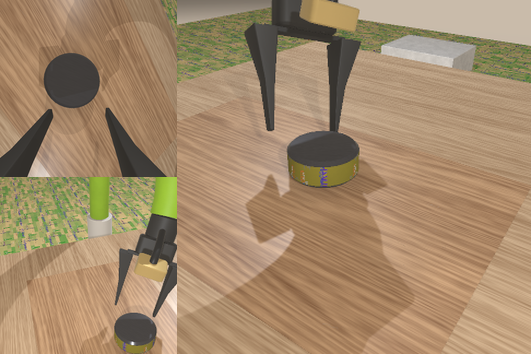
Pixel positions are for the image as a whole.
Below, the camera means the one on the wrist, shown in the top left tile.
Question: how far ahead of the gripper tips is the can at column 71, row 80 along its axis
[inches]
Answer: 0.6 in

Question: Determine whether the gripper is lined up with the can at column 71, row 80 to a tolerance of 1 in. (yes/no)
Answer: no

